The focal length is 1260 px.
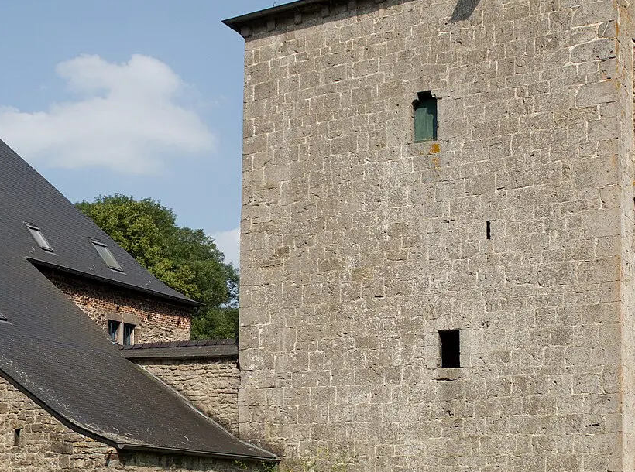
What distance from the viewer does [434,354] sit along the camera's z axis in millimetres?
22062

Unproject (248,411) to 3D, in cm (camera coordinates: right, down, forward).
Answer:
(-130, 329, 2369)

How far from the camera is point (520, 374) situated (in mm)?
21245

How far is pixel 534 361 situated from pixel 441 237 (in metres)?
2.70

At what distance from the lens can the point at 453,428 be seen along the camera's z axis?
21685 millimetres

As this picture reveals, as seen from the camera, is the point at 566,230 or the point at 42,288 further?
the point at 42,288

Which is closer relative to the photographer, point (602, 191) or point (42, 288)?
point (602, 191)

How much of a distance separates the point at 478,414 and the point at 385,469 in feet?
6.44

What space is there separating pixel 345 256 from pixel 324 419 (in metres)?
2.96

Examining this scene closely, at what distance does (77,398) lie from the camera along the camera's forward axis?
20.3m

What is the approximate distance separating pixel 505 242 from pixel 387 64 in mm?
4040

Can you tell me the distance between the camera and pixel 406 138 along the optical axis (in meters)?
22.9

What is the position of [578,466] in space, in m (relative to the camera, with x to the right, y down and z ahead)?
(4.05, 3.63, 20.54)

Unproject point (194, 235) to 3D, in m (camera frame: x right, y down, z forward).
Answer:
(-5.64, -0.02, 57.90)

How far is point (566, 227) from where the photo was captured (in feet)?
69.6

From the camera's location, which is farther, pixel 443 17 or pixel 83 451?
pixel 443 17

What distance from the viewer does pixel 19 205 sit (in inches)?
1173

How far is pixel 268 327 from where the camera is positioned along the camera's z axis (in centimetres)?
2370

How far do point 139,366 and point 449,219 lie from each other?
7.08 meters

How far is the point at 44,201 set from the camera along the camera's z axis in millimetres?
31481

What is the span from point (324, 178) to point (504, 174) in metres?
3.41
